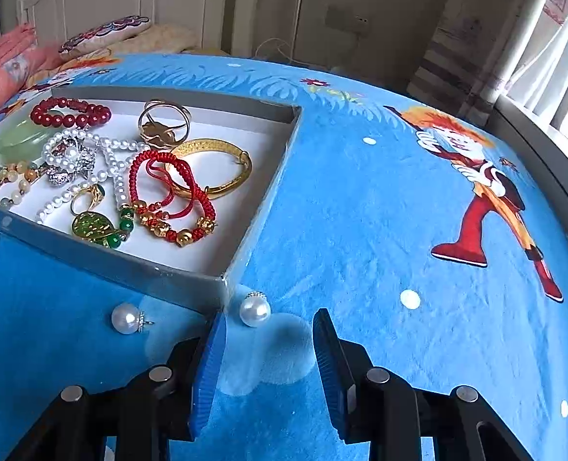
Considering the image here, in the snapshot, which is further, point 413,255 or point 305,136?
point 305,136

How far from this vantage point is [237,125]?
23.6 cm

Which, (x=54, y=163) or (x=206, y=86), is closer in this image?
(x=54, y=163)

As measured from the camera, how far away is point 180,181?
183 mm

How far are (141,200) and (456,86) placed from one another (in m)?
0.801

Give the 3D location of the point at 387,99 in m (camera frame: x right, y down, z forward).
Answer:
(0.148, -0.186, 0.380)

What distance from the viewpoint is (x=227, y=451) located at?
0.293 feet

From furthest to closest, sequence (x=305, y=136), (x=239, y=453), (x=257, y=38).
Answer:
(x=257, y=38) → (x=305, y=136) → (x=239, y=453)

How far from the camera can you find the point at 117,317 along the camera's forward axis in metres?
0.111

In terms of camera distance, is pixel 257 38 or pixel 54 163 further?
pixel 257 38

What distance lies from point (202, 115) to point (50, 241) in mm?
163

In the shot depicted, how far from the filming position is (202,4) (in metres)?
0.888

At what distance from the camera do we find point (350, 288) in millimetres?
151

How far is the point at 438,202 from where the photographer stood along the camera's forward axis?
219 mm

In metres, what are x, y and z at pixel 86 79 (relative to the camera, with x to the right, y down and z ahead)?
(-0.292, -0.234, 0.338)

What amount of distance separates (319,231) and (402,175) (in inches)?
4.32

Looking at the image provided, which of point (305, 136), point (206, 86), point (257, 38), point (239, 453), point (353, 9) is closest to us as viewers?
point (239, 453)

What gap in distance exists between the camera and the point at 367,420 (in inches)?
2.53

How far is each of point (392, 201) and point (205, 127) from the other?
0.525 feet

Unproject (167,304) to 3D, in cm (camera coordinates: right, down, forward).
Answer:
(-5.4, 3.4, 12.9)

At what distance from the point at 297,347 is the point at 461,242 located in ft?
0.478

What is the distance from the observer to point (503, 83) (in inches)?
16.46

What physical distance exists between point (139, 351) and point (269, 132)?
187mm
